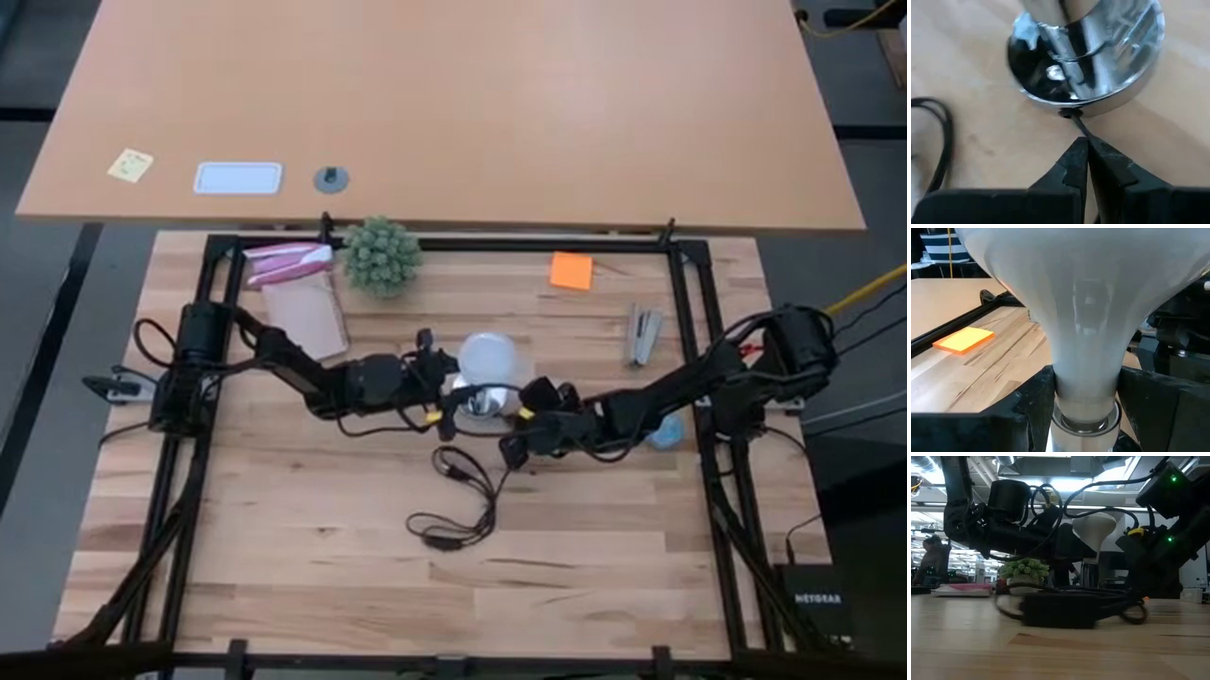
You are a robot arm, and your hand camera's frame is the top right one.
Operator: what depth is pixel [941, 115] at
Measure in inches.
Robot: 6.2 in
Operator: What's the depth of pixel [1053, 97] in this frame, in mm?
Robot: 112 mm
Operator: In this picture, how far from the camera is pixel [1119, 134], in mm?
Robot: 111 mm
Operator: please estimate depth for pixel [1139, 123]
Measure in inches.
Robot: 4.3 in
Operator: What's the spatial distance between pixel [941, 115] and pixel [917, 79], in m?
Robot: 0.050 m
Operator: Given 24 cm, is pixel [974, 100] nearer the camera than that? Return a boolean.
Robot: True
